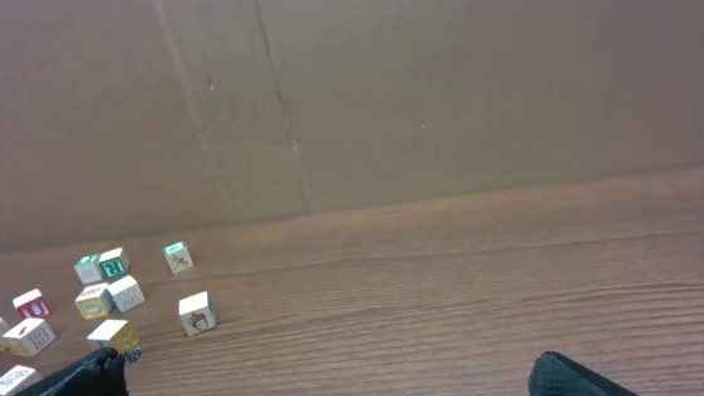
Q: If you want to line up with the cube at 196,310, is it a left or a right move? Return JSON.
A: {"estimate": "left"}
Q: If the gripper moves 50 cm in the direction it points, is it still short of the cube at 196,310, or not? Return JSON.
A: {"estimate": false}
